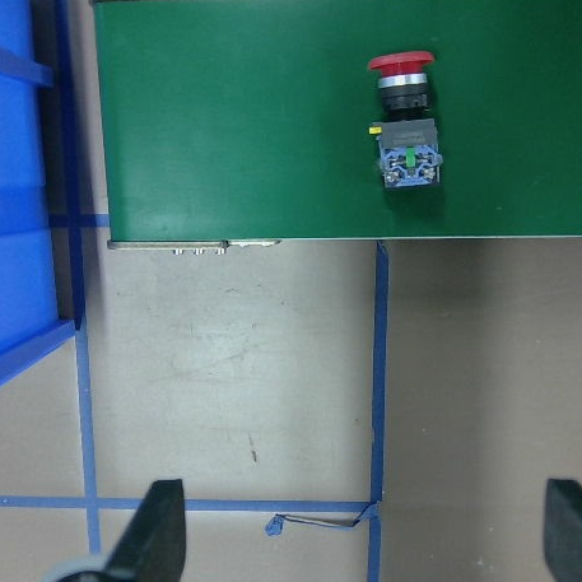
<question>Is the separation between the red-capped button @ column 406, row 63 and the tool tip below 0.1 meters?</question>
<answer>No</answer>
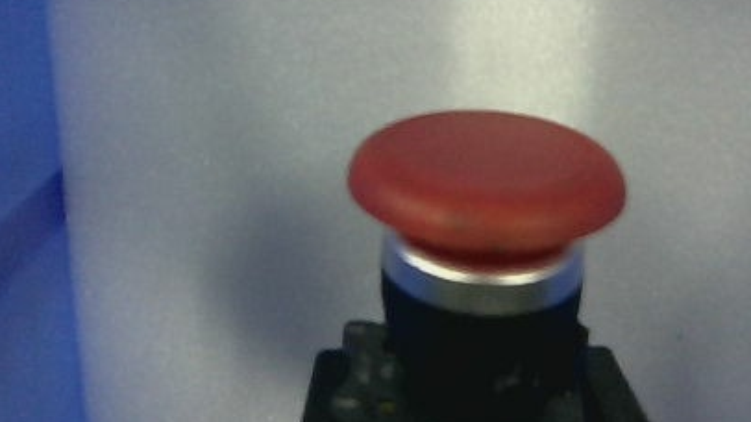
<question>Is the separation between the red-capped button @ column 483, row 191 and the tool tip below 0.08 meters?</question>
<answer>Yes</answer>
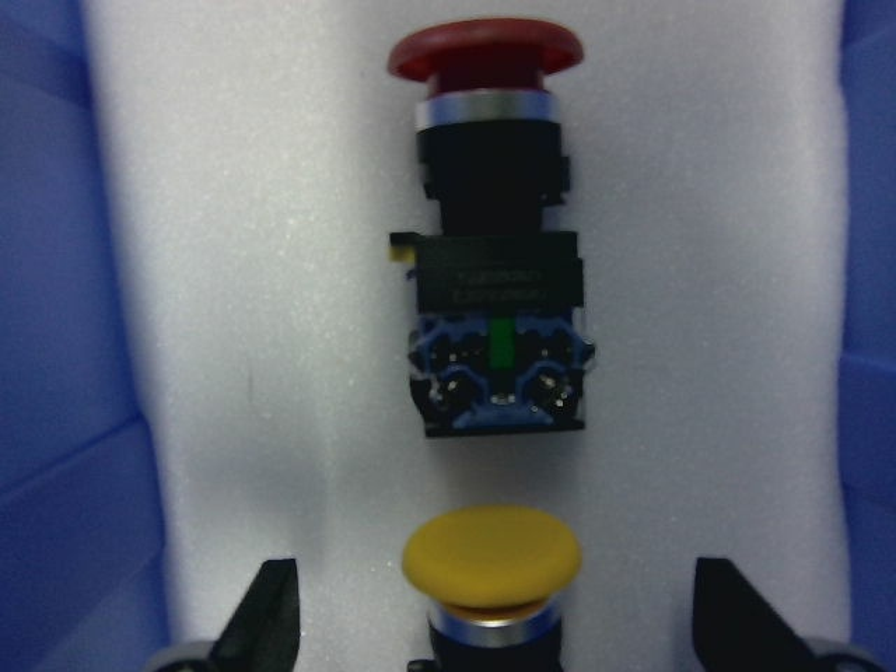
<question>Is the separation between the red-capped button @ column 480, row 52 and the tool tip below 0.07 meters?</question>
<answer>No</answer>
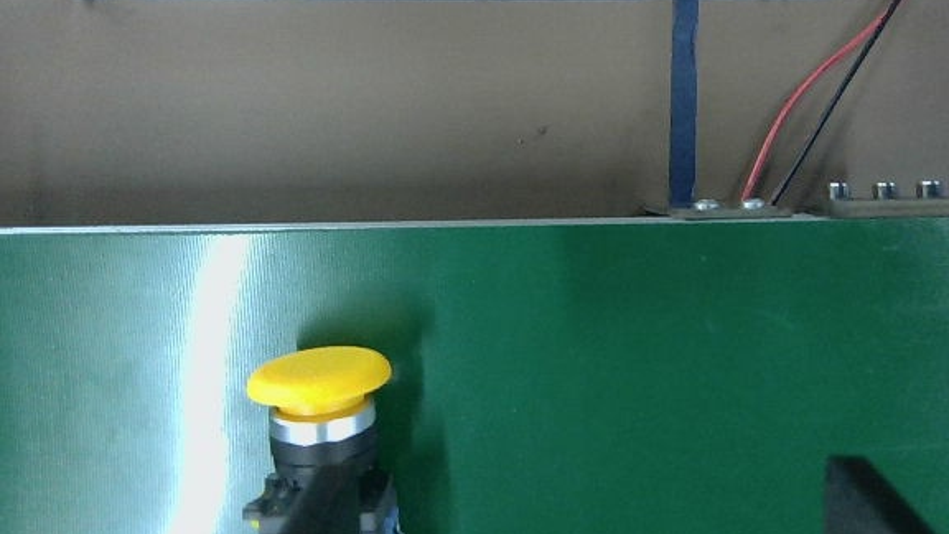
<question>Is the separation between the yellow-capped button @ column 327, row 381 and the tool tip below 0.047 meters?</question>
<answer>No</answer>
